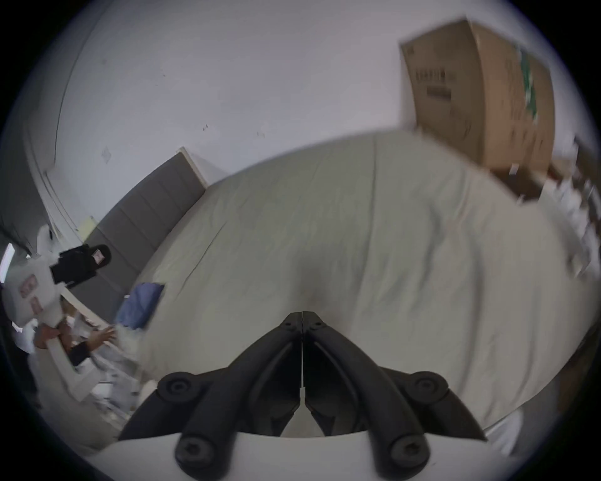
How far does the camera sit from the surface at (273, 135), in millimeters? 936 millimeters
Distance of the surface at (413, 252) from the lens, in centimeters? 27.8 centimeters
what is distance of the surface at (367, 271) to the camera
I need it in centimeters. 29.1 centimeters
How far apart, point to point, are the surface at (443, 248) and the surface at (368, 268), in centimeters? 15.1 centimeters
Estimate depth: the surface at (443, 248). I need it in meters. 0.257 meters
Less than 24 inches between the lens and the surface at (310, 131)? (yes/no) No
